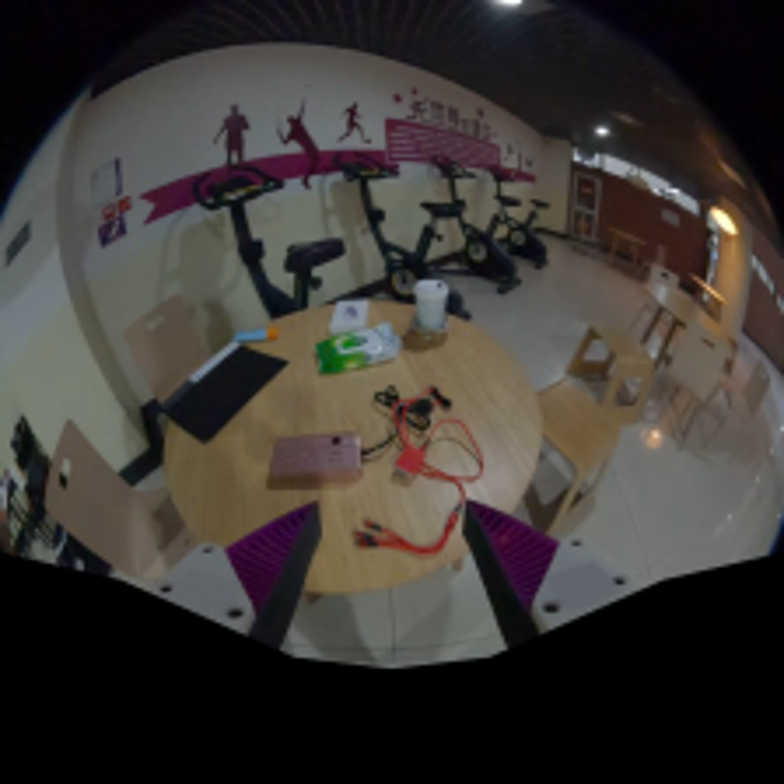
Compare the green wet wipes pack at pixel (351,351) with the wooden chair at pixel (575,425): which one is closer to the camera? The green wet wipes pack.
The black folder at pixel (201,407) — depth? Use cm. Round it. Approximately 64 centimetres.
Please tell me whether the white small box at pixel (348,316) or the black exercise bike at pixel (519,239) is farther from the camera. The black exercise bike.
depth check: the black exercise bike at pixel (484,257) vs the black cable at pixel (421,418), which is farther The black exercise bike.
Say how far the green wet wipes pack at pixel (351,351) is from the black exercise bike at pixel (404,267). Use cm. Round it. Approximately 171 centimetres.
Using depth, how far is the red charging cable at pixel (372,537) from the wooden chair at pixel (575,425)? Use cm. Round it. Approximately 95 centimetres.
